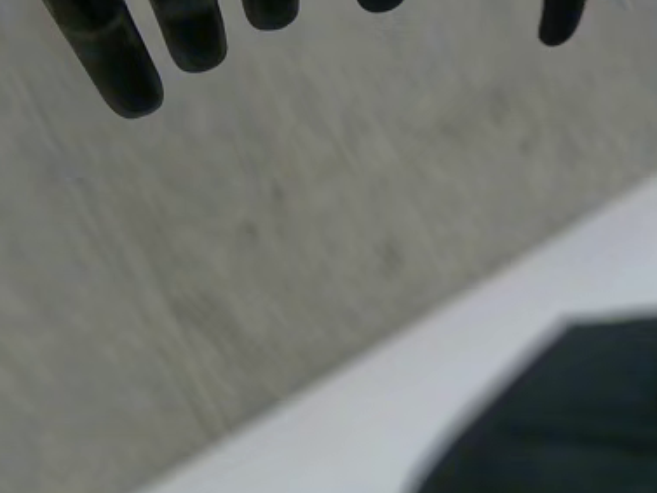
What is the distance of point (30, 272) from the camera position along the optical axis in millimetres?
535

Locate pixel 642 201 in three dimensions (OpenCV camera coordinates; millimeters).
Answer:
(336, -49, 704)

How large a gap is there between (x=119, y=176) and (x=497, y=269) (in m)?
0.37

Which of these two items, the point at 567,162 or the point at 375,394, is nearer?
the point at 375,394

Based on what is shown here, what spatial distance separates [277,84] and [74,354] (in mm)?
279

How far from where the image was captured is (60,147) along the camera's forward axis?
0.55m

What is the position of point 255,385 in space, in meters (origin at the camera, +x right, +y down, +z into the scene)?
(-0.062, 0.121, 0.597)

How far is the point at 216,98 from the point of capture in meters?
0.59

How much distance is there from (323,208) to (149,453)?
0.832ft

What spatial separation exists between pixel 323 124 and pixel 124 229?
195 mm

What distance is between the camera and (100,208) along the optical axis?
0.56m

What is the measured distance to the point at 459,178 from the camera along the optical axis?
26.82 inches

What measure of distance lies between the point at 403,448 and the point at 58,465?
0.28m

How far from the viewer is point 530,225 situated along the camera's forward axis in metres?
0.71

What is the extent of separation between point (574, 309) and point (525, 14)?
0.37 meters

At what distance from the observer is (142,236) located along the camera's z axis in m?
0.57

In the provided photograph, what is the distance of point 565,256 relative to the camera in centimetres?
64.1

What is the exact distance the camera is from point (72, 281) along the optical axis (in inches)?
21.50

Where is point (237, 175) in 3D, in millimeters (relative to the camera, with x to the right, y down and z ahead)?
(-76, -61, 597)
